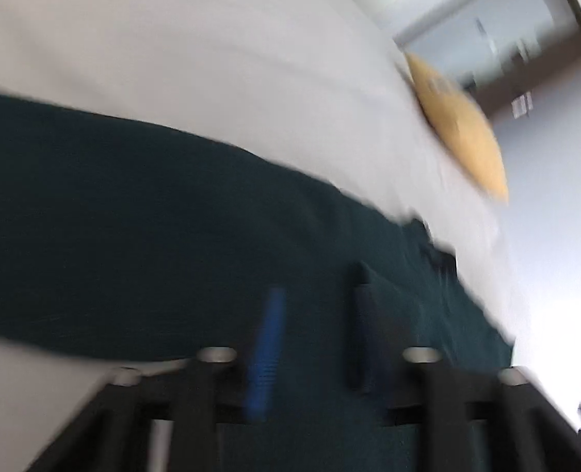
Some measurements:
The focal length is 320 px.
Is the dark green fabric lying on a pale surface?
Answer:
Yes, it is.
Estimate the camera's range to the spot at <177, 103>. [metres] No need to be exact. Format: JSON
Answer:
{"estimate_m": 0.24}
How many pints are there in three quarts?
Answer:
There are six pints in three quarts.
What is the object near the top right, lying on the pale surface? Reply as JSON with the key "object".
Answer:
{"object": "yellow cushion"}
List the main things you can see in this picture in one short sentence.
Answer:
A dark green garment on a pale sheet, a yellow cushion-like object, and black gripper parts along the bottom edge.
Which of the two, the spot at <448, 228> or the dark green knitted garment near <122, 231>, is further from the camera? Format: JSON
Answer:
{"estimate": "spot at <448, 228>"}
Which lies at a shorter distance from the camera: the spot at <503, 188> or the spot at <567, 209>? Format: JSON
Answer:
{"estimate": "spot at <503, 188>"}
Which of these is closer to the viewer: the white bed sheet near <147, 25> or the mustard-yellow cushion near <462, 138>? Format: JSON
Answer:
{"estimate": "white bed sheet"}
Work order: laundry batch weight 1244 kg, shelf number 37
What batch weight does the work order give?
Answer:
1244 kg
